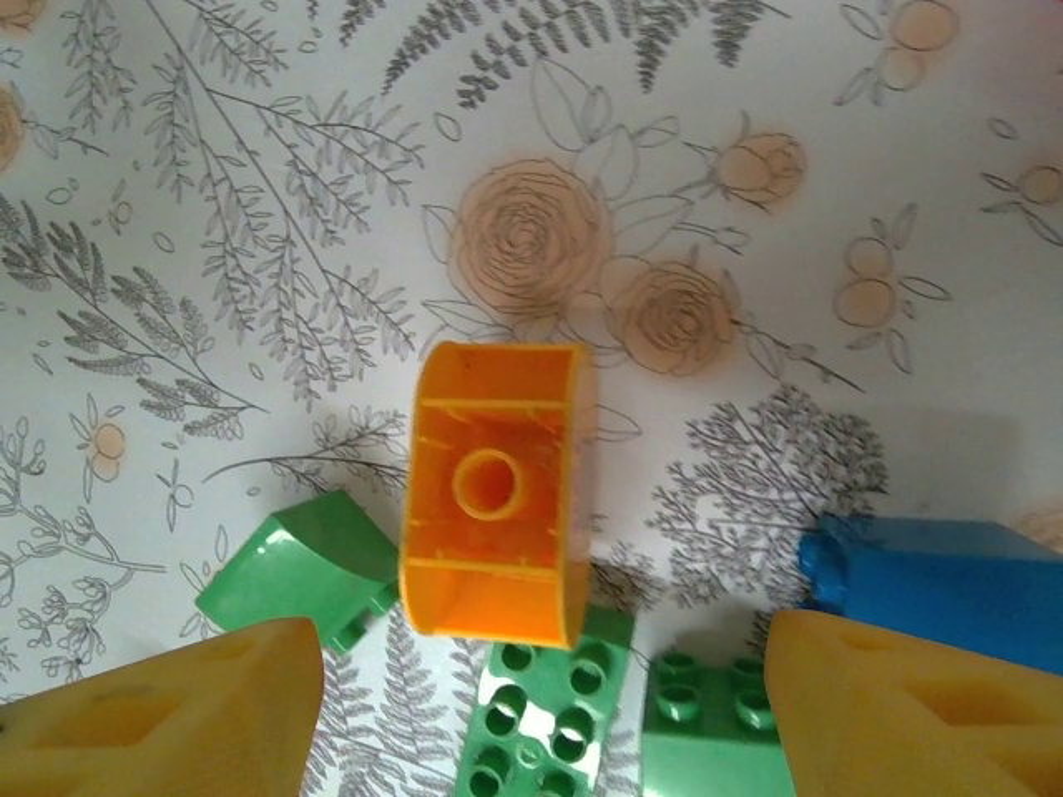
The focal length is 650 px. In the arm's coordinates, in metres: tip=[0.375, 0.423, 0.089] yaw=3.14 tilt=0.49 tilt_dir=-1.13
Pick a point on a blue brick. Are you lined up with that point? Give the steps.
Blue brick: at (939, 590)
Going straight down, the gripper lands at: (576, 588)
Gap right in the image ≈ 0.065 m
Gap up in the image ≈ -0.001 m
Image right, in the arm's axes = (cos(yaw), sin(yaw)) = (cos(3.14), sin(3.14)) = (-1.000, 0.002)
Image up, in the arm's axes = (-sin(yaw), cos(yaw)) = (-0.002, -1.000)
Move = gap right * image right + gap up * image up = 0.065 * (-1.000, 0.002) + (-0.001) * (-0.002, -1.000) = (-0.065, 0.001) m
Goal = tip + move = (0.375, 0.423) + (-0.065, 0.001) = (0.310, 0.424) m
Length of the move = sqrt((-0.065)^2 + 0.001^2) = 0.065 m
Lined up (within 0.02 m)? 0.065 >= 0.02, so no
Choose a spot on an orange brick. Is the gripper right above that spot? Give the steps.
Orange brick: at (494, 493)
Going straight down, the gripper lands at: (576, 588)
Gap right in the image ≈ -0.017 m
Gap up in the image ≈ 0.017 m
Image right, in the arm's axes = (cos(yaw), sin(yaw)) = (cos(3.14), sin(3.14)) = (-1.000, 0.002)
Image up, in the arm's axes = (-sin(yaw), cos(yaw)) = (-0.002, -1.000)
Move = gap right * image right + gap up * image up = -0.017 * (-1.000, 0.002) + 0.017 * (-0.002, -1.000) = (0.017, -0.017) m
Goal = tip + move = (0.375, 0.423) + (0.017, -0.017) = (0.392, 0.406) m
Length of the move = sqrt(0.017^2 + (-0.017)^2) = 0.024 m
Lined up (within 0.02 m)? 0.024 >= 0.02, so no
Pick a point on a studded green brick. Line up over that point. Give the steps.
Studded green brick: at (548, 739)
Going straight down, the gripper lands at: (576, 588)
Gap right in the image ≈ -0.011 m
Gap up in the image ≈ -0.042 m
Image right, in the arm's axes = (cos(yaw), sin(yaw)) = (cos(3.14), sin(3.14)) = (-1.000, 0.002)
Image up, in the arm's axes = (-sin(yaw), cos(yaw)) = (-0.002, -1.000)
Move = gap right * image right + gap up * image up = -0.011 * (-1.000, 0.002) + (-0.042) * (-0.002, -1.000) = (0.011, 0.042) m
Goal = tip + move = (0.375, 0.423) + (0.011, 0.042) = (0.386, 0.465) m
Length of the move = sqrt(0.011^2 + 0.042^2) = 0.043 m
Lined up before moving (within 0.02 m)? 0.043 >= 0.02, so no
